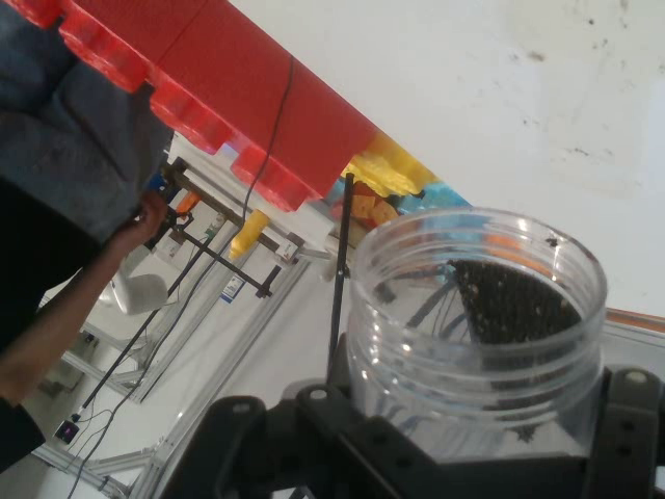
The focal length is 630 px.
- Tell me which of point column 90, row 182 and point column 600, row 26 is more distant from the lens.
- Point column 90, row 182.
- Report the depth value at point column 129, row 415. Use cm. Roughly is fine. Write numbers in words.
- Three hundred ninety-six centimetres.
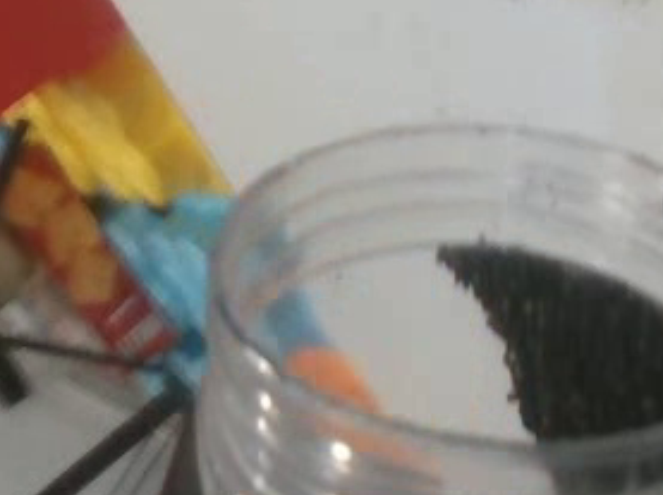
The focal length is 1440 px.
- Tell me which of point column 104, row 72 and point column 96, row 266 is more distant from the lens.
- Point column 96, row 266.
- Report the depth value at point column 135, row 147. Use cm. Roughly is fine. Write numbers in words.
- Ninety-nine centimetres.
